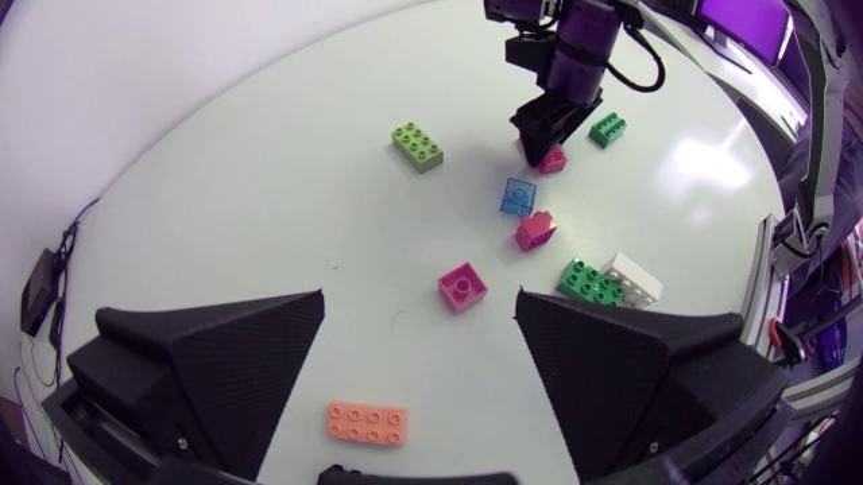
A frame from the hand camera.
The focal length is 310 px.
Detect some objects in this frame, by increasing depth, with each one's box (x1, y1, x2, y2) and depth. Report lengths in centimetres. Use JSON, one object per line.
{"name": "orange toy brick", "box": [326, 401, 407, 446], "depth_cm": 19.7}
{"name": "white toy brick", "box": [603, 252, 663, 309], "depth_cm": 22.6}
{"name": "lime green toy brick", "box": [557, 259, 623, 306], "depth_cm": 24.7}
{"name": "pink toy brick", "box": [438, 263, 487, 313], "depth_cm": 26.0}
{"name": "pink toy brick", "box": [515, 212, 557, 252], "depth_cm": 26.3}
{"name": "blue translucent toy brick", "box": [500, 178, 537, 217], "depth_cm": 29.3}
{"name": "pink toy brick", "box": [537, 146, 568, 174], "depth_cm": 31.9}
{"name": "green toy brick", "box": [391, 123, 444, 172], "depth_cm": 33.1}
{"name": "lime green toy brick", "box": [589, 112, 627, 148], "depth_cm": 33.9}

